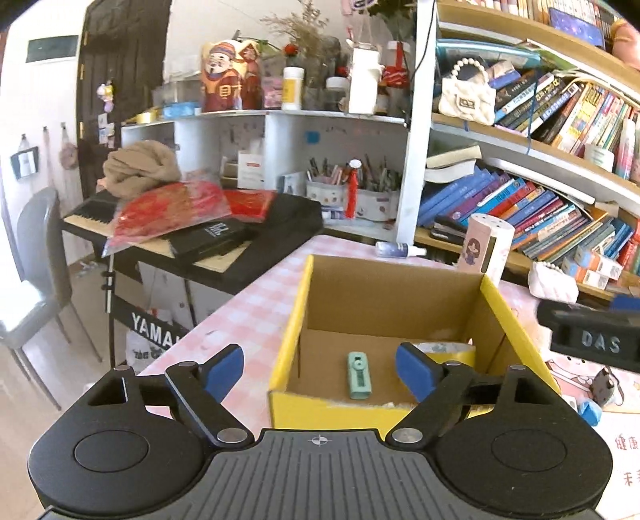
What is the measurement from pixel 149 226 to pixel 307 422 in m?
0.666

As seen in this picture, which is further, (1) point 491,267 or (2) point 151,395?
(1) point 491,267

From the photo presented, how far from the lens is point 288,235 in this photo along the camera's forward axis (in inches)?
25.71

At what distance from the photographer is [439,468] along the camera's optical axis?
48 mm

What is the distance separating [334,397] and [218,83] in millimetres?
862

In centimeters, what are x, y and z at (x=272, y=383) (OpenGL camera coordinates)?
(-3.3, -7.3, -19.1)

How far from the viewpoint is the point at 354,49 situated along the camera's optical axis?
1.572ft

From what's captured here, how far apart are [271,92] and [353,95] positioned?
1.080ft

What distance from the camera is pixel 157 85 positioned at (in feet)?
3.564

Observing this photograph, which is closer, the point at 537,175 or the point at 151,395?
the point at 151,395

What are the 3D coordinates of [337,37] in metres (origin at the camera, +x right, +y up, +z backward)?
(0.047, 0.699, -0.665)

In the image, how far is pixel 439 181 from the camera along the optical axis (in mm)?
625

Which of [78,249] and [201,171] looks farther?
[78,249]

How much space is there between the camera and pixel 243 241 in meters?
0.615

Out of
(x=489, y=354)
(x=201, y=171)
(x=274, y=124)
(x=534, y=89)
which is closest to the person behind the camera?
(x=489, y=354)

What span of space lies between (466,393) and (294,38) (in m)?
0.924

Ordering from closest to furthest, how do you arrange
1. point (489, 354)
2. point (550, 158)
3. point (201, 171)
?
point (489, 354), point (550, 158), point (201, 171)

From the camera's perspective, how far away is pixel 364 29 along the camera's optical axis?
0.635 meters

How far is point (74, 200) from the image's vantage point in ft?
5.565

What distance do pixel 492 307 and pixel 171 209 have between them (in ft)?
2.470

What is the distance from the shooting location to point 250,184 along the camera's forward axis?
0.882 meters

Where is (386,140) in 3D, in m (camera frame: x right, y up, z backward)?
(0.202, 0.424, -0.850)

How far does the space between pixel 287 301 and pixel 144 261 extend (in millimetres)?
398
